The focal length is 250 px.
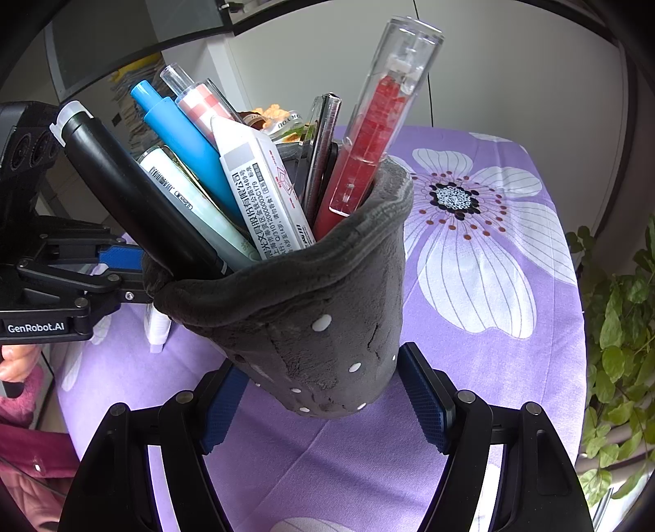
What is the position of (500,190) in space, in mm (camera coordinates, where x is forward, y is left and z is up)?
(194, -172, 88)

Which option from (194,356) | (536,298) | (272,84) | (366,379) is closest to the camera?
(366,379)

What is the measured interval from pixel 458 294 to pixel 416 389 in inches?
2.95

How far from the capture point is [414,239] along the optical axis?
17.6 centimetres

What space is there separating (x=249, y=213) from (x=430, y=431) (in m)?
0.089

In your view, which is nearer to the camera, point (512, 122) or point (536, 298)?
point (536, 298)

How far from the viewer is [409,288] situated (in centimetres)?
15.0

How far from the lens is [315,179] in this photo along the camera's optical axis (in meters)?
0.070

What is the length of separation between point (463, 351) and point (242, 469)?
131 millimetres

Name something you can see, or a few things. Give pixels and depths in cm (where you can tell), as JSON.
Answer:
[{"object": "white case", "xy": [158, 327], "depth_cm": 14.8}, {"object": "pen holder", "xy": [324, 311], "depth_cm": 4.8}, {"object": "leafy plant", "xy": [614, 327]}]

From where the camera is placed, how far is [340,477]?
0.292 ft

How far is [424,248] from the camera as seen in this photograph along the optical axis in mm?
169

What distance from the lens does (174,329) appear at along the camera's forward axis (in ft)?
0.551

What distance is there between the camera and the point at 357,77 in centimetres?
46.0

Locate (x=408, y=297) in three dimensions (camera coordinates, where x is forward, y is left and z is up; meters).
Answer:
(0.146, -0.050, -0.011)

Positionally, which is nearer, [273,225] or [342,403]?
[273,225]

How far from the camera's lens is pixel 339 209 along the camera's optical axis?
6.3cm

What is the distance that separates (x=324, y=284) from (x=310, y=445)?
9.9 centimetres
